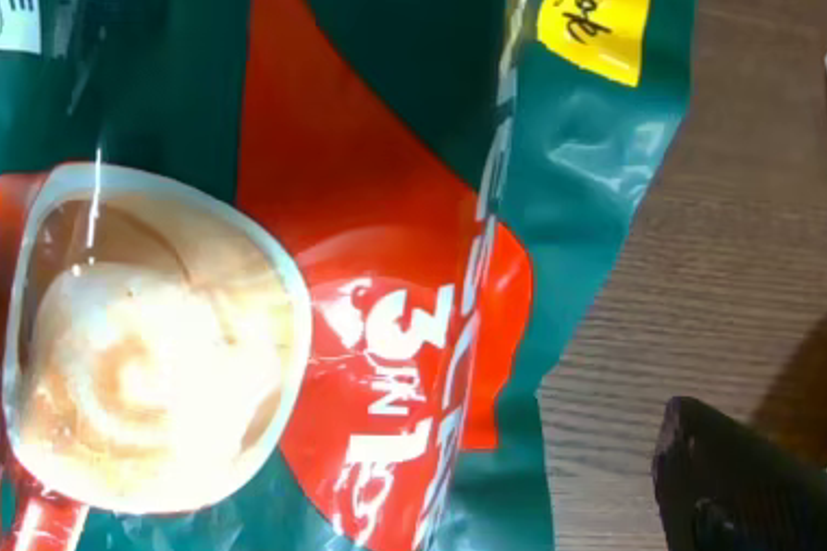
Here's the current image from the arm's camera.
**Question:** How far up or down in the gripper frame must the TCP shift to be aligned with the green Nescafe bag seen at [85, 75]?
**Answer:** 4.4 centimetres up

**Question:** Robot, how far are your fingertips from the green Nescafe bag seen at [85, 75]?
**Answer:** 5.6 centimetres

